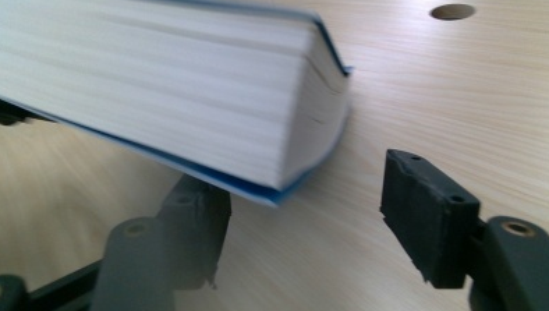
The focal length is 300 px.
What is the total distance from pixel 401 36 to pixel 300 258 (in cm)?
29.4

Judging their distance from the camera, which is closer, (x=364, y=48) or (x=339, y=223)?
(x=339, y=223)

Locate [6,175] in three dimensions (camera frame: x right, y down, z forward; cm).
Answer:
(-28.5, 2.1, 32.6)

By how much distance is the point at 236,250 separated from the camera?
19.9 cm

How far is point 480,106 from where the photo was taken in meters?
0.241

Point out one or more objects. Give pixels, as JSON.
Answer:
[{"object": "white page block", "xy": [159, 91]}]

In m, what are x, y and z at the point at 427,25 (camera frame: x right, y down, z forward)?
(0.184, -0.156, 0.357)

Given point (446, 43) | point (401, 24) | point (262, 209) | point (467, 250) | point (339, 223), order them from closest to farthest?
point (467, 250)
point (339, 223)
point (262, 209)
point (446, 43)
point (401, 24)

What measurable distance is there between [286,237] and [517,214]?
138mm

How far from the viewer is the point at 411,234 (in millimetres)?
87

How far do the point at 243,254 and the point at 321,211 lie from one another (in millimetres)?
59

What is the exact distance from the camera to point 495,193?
185mm

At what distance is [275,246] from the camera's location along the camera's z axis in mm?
195

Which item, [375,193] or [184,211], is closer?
[184,211]

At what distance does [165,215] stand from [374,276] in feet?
0.443

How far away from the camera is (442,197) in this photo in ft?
0.239

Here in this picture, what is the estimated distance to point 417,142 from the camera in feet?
0.750

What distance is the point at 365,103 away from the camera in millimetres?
276
